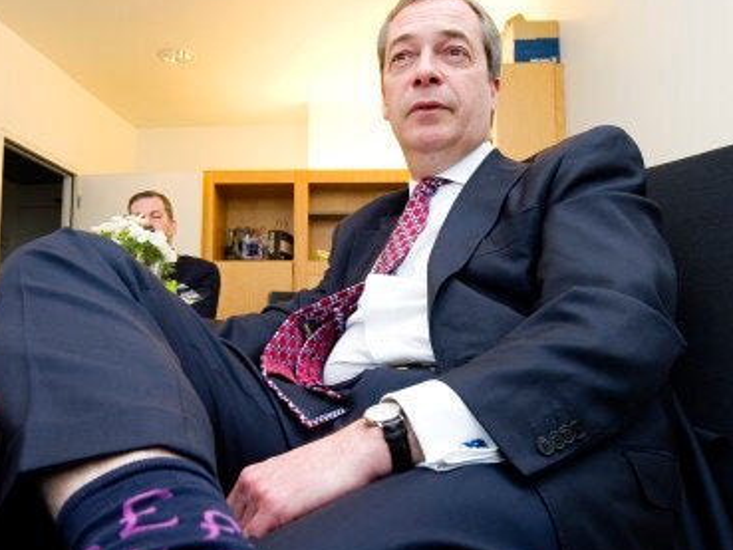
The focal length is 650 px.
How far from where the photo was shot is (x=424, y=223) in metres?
1.17

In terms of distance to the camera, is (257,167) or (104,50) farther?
(257,167)

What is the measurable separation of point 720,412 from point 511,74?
2630 mm

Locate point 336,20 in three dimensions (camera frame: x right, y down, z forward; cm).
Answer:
(-20, -171, 437)

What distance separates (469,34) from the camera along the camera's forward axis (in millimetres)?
1318

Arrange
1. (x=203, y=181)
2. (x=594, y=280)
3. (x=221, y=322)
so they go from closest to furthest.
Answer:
(x=594, y=280)
(x=221, y=322)
(x=203, y=181)

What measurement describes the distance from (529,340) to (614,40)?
236 cm

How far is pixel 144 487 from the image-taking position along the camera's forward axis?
466mm

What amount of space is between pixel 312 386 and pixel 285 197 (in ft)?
15.3

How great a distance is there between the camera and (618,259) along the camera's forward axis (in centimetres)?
78

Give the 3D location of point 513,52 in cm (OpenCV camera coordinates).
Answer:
(74, -113, 328)

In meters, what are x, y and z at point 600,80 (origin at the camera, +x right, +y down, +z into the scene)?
(1.01, -0.84, 2.78)

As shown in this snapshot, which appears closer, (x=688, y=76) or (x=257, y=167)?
(x=688, y=76)

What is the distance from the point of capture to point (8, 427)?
504 mm

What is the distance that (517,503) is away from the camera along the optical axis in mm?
595

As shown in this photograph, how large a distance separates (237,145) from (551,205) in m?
5.74

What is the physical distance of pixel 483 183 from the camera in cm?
109

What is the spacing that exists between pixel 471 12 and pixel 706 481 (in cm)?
101

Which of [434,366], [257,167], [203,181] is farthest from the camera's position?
[257,167]

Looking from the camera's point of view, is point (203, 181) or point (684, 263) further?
point (203, 181)

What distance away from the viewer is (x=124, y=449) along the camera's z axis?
0.48 meters

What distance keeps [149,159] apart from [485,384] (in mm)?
6398

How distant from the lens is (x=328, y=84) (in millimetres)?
5383
